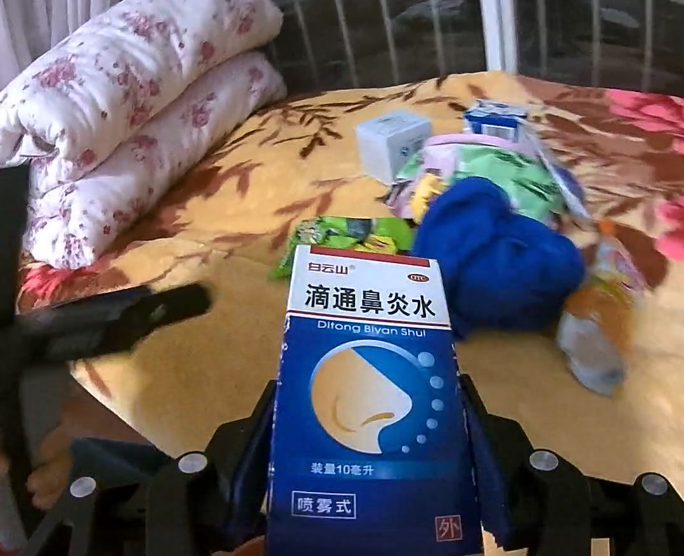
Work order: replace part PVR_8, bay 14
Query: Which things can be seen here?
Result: There are a medicine box, black gripper jaws, folded quilts, a bunched blue cloth, a green packet, an orange and clear packet, and small boxes on a flowered bed cover.
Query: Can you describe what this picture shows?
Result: A black gripper holds a medicine box with Chinese writing above a bed with a flowered cover, where cloth, packets and small boxes are lying.
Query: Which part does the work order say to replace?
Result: The part to replace is PVR_8.
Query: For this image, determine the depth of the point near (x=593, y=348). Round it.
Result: 18 centimetres
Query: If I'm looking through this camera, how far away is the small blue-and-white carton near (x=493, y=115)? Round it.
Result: 40 centimetres
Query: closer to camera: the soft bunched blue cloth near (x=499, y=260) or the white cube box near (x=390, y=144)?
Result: the soft bunched blue cloth
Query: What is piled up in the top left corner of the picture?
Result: Folded floral quilts
